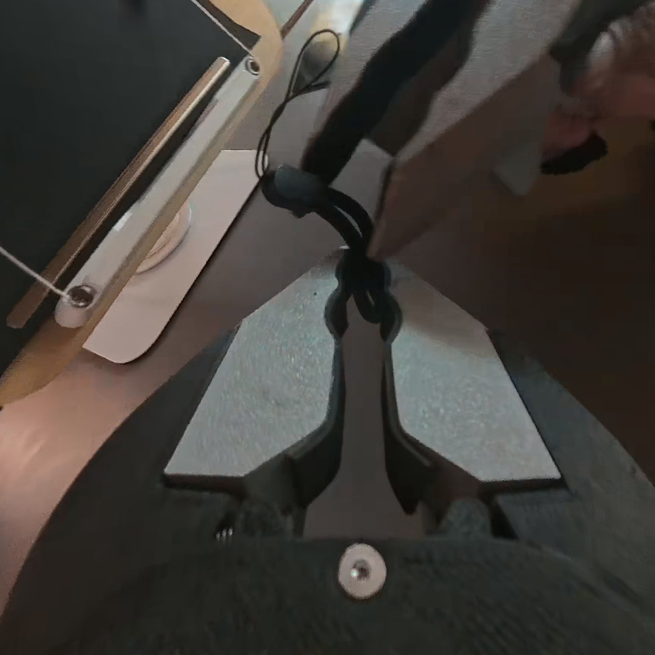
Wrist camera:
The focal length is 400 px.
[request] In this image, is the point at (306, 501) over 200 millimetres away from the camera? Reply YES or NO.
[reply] NO
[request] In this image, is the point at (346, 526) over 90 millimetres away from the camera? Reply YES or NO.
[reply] YES
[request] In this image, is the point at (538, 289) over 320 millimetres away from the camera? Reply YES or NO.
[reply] NO
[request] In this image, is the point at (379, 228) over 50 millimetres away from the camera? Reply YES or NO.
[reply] YES
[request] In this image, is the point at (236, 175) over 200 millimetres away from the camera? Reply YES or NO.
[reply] YES
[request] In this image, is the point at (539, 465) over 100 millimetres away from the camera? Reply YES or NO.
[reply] NO
